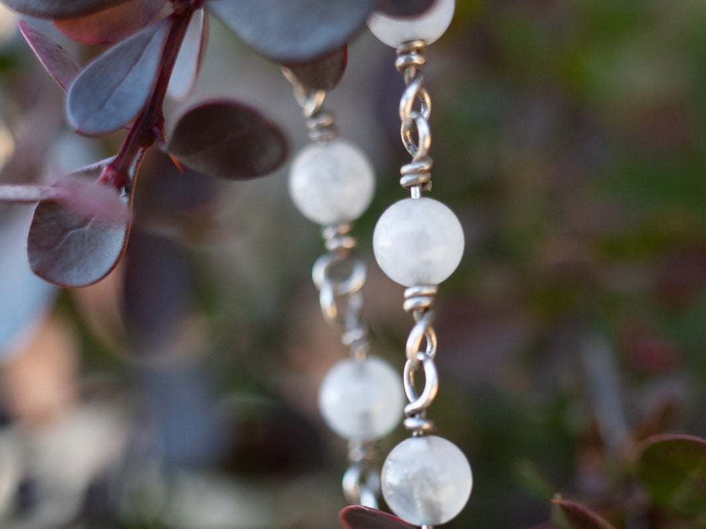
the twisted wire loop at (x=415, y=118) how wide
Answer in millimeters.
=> 2 millimeters
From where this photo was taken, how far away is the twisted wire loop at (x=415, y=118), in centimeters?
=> 8.1 centimeters
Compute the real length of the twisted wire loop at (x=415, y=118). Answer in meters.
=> 0.011 meters
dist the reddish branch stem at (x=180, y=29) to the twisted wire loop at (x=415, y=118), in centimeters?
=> 1.7 centimeters
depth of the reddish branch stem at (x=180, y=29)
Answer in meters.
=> 0.076 meters
